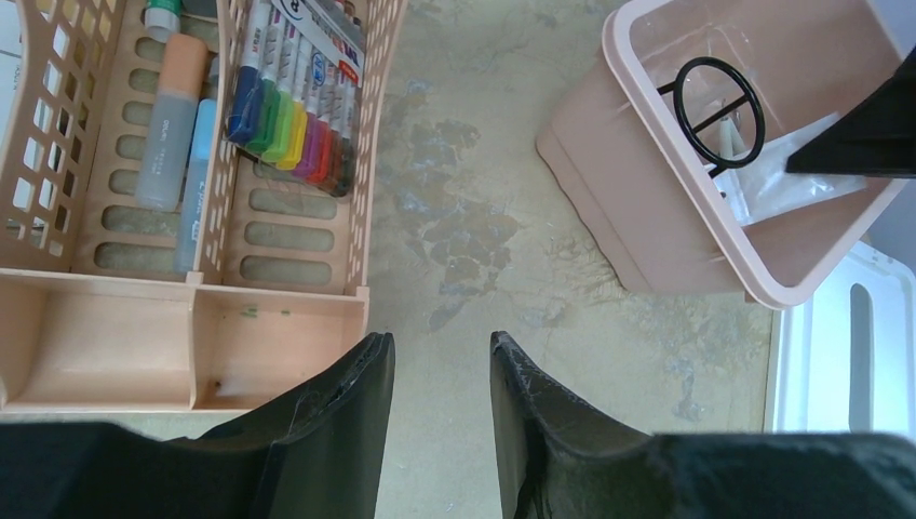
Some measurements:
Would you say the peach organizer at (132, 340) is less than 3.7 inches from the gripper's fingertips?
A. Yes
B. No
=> B
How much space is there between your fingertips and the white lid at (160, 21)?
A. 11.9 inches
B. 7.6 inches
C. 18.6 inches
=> A
